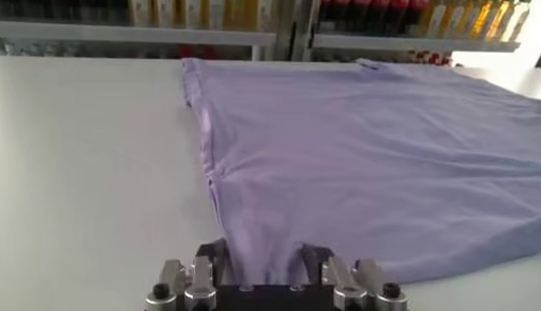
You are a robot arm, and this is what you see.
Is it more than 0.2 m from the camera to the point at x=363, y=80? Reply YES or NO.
YES
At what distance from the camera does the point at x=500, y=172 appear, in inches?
14.8
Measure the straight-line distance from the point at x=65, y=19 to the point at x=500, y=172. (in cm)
104.0
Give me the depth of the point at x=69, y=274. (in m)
0.196
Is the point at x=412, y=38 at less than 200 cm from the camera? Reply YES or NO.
YES
